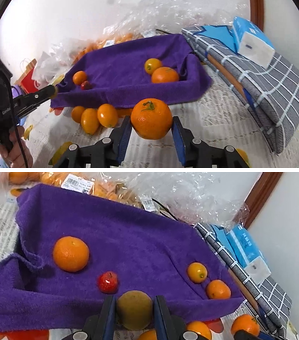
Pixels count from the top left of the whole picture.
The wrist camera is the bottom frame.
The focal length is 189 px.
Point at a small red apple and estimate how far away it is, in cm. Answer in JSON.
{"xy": [107, 282], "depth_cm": 19.3}
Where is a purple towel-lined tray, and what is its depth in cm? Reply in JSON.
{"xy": [143, 236], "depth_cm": 33.5}
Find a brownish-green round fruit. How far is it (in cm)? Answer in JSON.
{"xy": [135, 310], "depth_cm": 10.7}
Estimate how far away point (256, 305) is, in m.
0.307
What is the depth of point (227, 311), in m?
0.256
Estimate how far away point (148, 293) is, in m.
0.231
